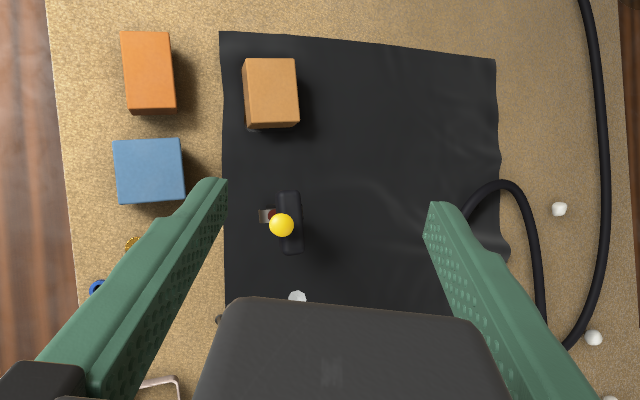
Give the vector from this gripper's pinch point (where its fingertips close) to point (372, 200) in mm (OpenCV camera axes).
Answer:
(82, -3, 498)

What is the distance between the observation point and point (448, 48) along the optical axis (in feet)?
2.355

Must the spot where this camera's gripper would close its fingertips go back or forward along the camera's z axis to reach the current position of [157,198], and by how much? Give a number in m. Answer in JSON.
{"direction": "forward", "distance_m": 0.352}

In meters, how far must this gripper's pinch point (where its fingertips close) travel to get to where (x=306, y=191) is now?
0.471

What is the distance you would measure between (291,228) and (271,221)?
0.018 m

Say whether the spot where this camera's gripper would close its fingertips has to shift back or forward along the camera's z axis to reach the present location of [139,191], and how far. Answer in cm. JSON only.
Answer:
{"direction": "forward", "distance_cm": 34.5}

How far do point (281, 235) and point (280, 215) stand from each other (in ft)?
0.056

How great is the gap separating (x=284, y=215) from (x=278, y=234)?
17 mm

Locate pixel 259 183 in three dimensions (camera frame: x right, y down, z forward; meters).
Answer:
(-0.090, -0.025, 0.613)

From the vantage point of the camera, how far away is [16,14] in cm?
53.2

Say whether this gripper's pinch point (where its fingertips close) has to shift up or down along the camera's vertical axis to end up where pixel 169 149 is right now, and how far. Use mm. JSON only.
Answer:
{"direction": "up", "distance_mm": 68}

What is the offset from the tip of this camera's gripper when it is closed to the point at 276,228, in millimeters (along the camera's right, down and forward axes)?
(-40, 21, 181)

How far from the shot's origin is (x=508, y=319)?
10.1 cm

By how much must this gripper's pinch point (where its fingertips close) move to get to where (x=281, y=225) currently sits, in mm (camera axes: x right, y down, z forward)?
(-36, 18, 182)

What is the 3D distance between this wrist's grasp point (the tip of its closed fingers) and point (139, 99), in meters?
0.448

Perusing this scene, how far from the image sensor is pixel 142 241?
116mm

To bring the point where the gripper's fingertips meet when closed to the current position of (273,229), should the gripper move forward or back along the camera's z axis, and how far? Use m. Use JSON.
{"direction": "forward", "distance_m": 0.182}

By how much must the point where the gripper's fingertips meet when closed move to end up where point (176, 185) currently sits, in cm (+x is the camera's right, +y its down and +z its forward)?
(-18.7, -2.2, 35.9)

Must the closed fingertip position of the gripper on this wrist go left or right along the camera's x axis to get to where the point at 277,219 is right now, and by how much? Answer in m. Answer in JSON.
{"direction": "left", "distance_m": 0.039}

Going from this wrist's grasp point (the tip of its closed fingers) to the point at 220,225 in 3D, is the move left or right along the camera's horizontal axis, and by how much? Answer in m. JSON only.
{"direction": "left", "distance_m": 0.041}
